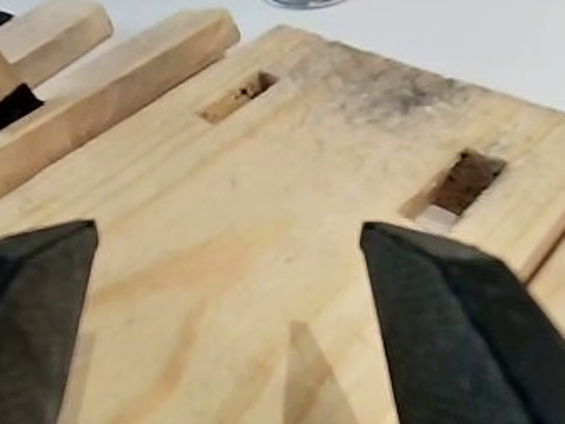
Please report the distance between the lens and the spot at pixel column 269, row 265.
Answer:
Maybe 13.6cm.
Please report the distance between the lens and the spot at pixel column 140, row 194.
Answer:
Maybe 15.8cm.
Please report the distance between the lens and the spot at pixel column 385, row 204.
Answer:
Maybe 14.9cm.
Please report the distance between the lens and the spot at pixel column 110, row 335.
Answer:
Maybe 12.4cm.
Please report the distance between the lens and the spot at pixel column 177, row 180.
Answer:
Maybe 16.1cm.
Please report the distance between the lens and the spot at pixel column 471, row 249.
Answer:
Maybe 8.5cm.
